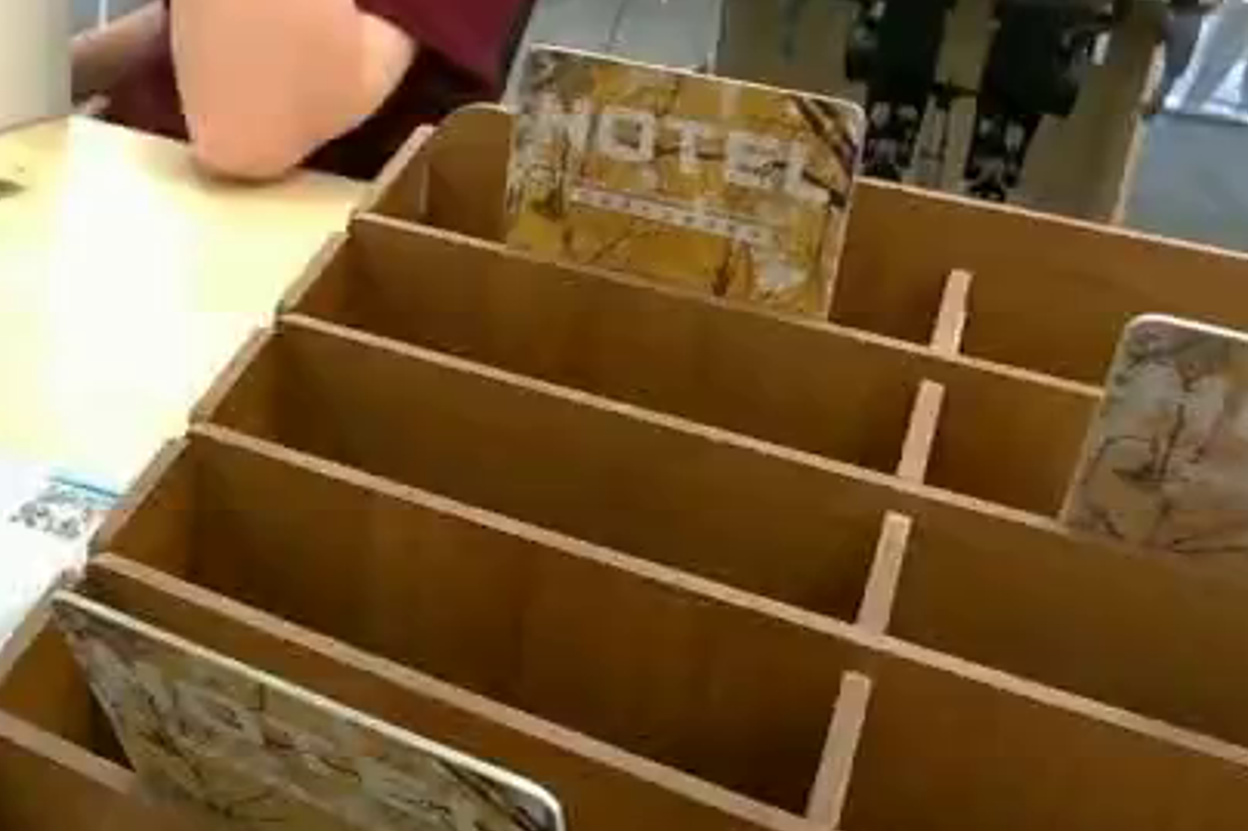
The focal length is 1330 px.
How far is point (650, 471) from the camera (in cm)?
21.0
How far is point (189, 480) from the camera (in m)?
0.213
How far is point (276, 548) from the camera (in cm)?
21.2
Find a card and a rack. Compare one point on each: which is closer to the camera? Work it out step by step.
Card: pixel (674, 168), depth ~ 23.2 cm
Rack: pixel (739, 523), depth ~ 20.6 cm
Compare the depths: 20.6 < 23.2
Closer to the camera: rack
